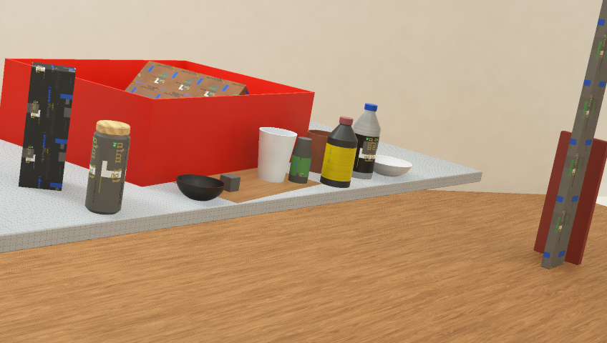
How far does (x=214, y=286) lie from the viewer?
11.103ft

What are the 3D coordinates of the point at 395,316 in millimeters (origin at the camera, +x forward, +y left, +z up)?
(3392, -332, -526)

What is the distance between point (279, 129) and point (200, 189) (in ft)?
1.232

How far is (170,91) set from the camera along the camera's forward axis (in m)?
2.123

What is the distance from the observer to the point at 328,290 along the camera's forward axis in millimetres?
3552

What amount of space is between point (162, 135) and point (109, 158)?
0.885 ft

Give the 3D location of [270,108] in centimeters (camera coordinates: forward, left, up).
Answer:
(210.8, 7.5, 14.2)

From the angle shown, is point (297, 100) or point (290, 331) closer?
point (297, 100)

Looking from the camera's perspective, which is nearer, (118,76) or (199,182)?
(199,182)

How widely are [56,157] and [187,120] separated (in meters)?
0.304

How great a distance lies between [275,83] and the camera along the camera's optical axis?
2313 millimetres

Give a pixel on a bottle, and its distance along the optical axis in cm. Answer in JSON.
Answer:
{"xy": [366, 142], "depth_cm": 218.0}

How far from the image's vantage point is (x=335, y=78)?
5.134 m

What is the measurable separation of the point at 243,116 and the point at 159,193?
0.337 metres

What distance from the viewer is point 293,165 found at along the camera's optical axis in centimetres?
203.9

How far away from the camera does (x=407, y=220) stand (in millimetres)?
4832

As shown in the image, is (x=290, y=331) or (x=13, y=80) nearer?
(x=13, y=80)

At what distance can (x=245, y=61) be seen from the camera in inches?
190.64
